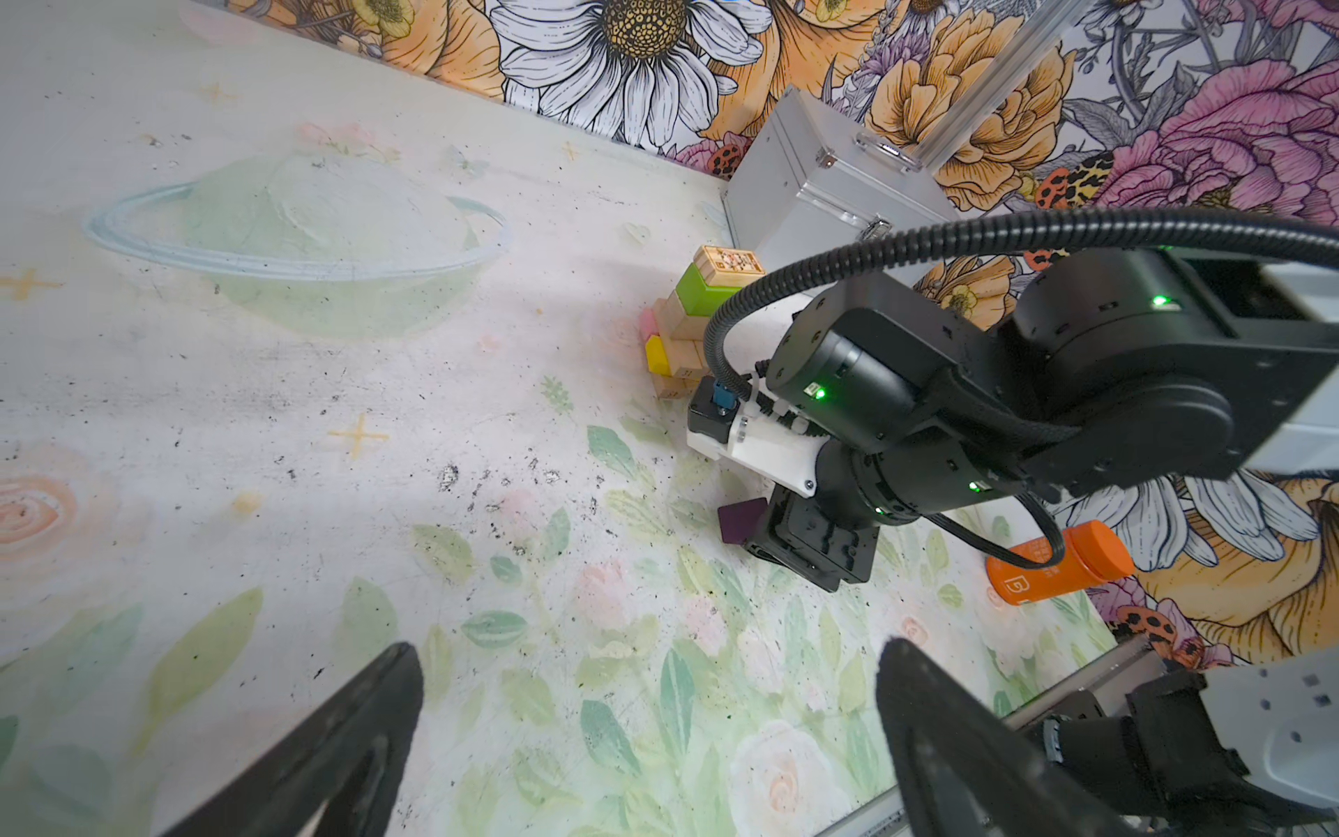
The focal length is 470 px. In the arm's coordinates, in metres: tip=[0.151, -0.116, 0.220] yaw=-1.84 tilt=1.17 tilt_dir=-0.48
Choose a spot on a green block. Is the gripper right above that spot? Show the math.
Green block: pixel (699, 298)
Going straight down, the gripper lands at: (467, 751)
Gap right in the picture: about 0.103 m
Gap up in the picture: about 0.281 m
Picture right, in the arm's axes = (cos(yaw), sin(yaw)) = (cos(-1.84), sin(-1.84)) = (-0.266, -0.964)
Picture up, in the arm's axes = (-sin(yaw), cos(yaw)) = (0.964, -0.266)
Move = gap right * picture right + gap up * picture up = 0.103 * (-0.266, -0.964) + 0.281 * (0.964, -0.266) = (0.243, -0.174) m
Target = tip + move = (0.151, -0.116) + (0.243, -0.174) = (0.394, -0.290) m
Length of the move = sqrt(0.243^2 + (-0.174)^2) = 0.299 m
Lined up (within 0.02 m)? 0.299 >= 0.02, so no
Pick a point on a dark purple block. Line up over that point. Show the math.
Dark purple block: pixel (736, 515)
Going straight down, the gripper lands at: (467, 751)
Gap right in the picture: about 0.176 m
Gap up in the picture: about 0.150 m
Picture right, in the arm's axes = (cos(yaw), sin(yaw)) = (cos(-1.84), sin(-1.84)) = (-0.266, -0.964)
Picture up, in the arm's axes = (-sin(yaw), cos(yaw)) = (0.964, -0.266)
Move = gap right * picture right + gap up * picture up = 0.176 * (-0.266, -0.964) + 0.150 * (0.964, -0.266) = (0.098, -0.210) m
Target = tip + move = (0.151, -0.116) + (0.098, -0.210) = (0.249, -0.326) m
Length of the move = sqrt(0.098^2 + (-0.210)^2) = 0.232 m
Lined up already (within 0.02 m)? 0.232 >= 0.02, so no
